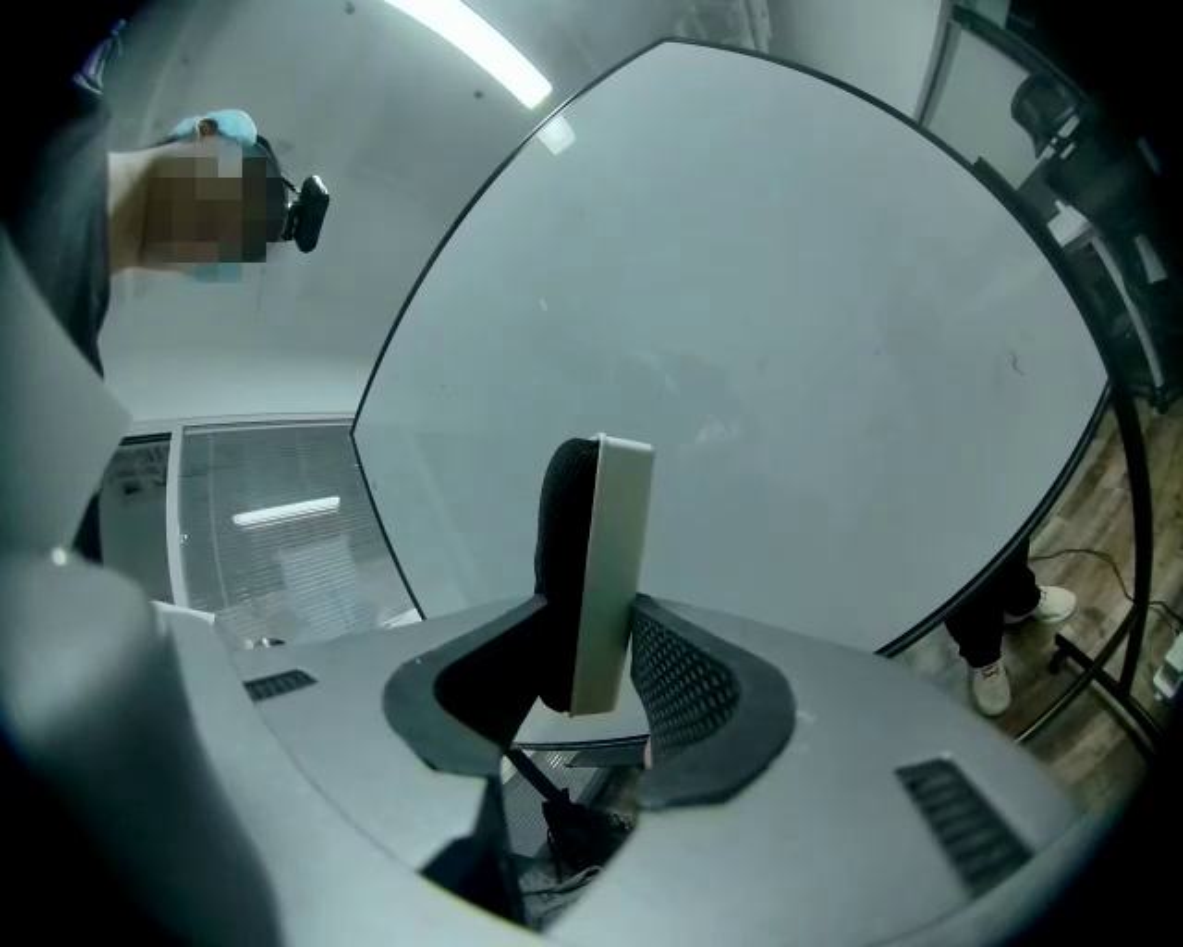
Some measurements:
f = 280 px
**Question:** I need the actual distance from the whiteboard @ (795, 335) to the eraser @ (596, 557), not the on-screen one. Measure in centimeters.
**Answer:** ~24.2 cm

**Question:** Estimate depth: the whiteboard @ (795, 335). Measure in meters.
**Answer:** ~0.191 m

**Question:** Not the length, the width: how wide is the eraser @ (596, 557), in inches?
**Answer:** ~1.4 in

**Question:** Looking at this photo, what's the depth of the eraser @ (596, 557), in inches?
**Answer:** ~3.6 in

